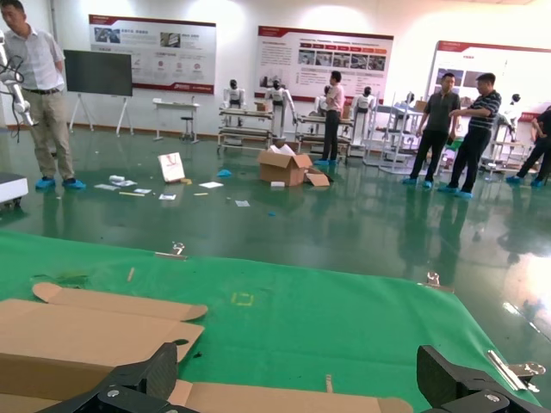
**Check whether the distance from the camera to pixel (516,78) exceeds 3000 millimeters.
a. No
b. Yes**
b

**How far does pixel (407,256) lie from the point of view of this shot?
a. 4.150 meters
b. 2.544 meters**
b

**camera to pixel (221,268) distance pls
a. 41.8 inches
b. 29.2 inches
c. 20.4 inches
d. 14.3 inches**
b

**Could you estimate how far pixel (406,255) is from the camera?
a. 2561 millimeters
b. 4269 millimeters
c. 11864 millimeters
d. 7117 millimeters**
a

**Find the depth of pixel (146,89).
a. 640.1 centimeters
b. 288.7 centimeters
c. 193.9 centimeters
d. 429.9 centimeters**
a

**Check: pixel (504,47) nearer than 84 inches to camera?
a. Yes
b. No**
b

